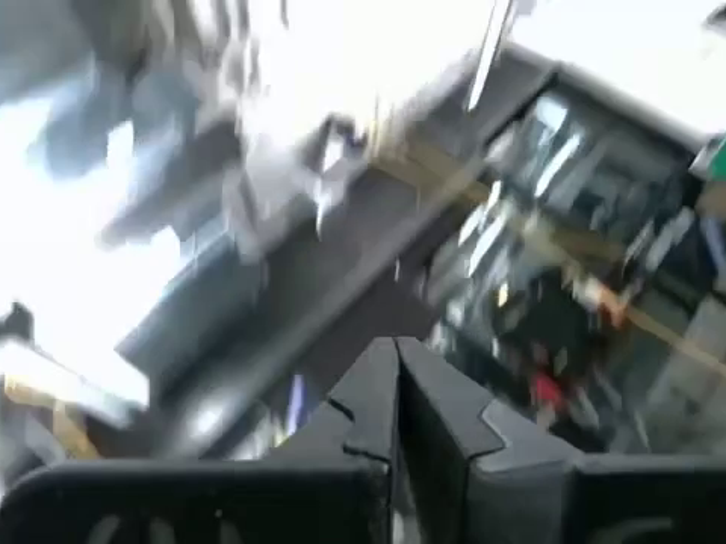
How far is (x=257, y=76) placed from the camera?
2917 millimetres

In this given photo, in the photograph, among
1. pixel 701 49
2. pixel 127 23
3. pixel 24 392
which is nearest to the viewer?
pixel 127 23

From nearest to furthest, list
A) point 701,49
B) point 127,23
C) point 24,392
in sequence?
point 127,23 < point 24,392 < point 701,49

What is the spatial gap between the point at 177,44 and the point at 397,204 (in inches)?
72.88

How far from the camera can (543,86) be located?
12.438 ft

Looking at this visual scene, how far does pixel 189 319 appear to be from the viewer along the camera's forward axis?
339.2cm

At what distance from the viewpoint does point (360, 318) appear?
3.63 m

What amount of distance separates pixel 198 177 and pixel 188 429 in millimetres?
1748

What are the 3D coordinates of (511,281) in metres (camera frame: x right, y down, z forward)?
(1.096, 0.072, 3.650)

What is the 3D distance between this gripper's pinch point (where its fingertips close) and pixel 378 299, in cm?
354.7

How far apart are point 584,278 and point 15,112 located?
360.2 cm

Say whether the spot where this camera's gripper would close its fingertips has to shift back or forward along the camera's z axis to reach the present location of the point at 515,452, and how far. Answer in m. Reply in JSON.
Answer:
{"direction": "back", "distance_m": 0.050}

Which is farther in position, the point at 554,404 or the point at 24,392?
the point at 554,404

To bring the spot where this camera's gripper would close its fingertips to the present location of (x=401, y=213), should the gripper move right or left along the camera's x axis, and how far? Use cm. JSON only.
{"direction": "right", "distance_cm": 28.0}

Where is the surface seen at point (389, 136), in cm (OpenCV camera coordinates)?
(19.5, -101.6, 369.1)

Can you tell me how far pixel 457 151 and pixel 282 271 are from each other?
162.5 centimetres

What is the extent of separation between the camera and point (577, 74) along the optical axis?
3718mm

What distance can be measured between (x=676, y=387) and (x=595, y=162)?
5.491ft

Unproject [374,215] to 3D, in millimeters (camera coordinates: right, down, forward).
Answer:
(83, -432, 3745)

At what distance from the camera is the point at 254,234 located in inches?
137.07

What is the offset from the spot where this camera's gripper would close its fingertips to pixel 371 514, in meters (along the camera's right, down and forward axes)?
(-0.007, -0.001, -0.074)

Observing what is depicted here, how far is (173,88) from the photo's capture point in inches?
105.36

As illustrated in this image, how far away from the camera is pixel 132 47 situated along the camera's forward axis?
2.44m

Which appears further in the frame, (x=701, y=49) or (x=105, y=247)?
(x=701, y=49)

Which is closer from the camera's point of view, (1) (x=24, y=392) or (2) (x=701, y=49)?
(1) (x=24, y=392)

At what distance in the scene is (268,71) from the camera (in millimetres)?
2943

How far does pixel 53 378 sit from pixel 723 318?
4.32m
